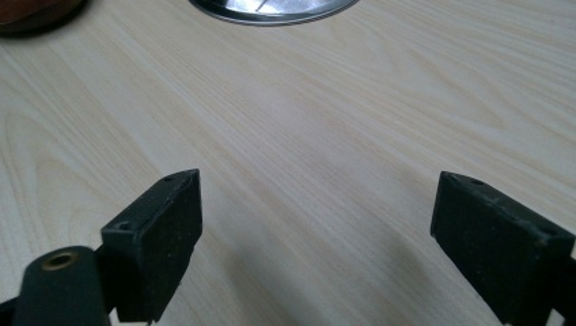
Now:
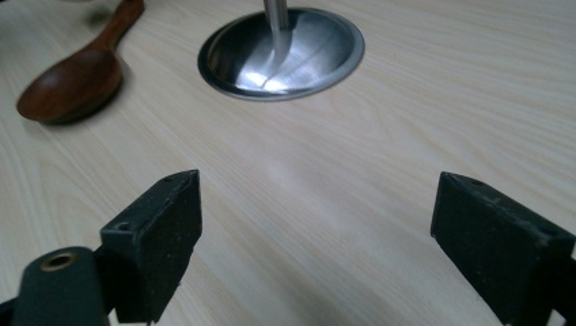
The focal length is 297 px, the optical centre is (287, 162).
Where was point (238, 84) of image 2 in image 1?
[228, 6]
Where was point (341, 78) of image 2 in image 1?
[345, 5]
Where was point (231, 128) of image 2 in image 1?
[217, 51]
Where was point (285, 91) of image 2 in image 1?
[281, 15]
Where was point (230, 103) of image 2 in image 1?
[216, 26]
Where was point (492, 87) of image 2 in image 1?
[514, 24]
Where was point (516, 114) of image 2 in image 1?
[540, 53]
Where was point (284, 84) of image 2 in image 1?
[280, 8]
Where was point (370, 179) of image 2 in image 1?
[373, 112]
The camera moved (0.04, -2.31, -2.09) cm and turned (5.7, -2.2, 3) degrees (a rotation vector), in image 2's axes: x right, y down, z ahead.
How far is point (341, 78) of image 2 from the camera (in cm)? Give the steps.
In image 1: (345, 5)
Lens distortion: small
With the camera's turn undone = (345, 5) rotated by (-5.7, 2.2, -3) degrees = (347, 37)
Disparity in y = 37 - 78 = -41 px
Pixels from centre = 37 - 162 = -125 px
Depth = (focal length × move down - pixels from centre × move ahead) / disparity = (297 × (-2.31) - (-125) × (-2.09)) / (-41) = (-686.07 - 261.25) / (-41) = -947.32 / (-41) = 23.1 cm
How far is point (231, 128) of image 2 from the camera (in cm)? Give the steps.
In image 1: (217, 51)
Lens distortion: small
With the camera's turn undone = (217, 51) rotated by (-5.7, 2.2, -3) degrees = (226, 88)
Disparity in y = 88 - 128 = -40 px
Pixels from centre = 88 - 162 = -74 px
Depth = (focal length × move down - pixels from centre × move ahead) / disparity = (297 × (-2.31) - (-74) × (-2.09)) / (-40) = (-686.07 - 154.66) / (-40) = -840.73 / (-40) = 21.0 cm
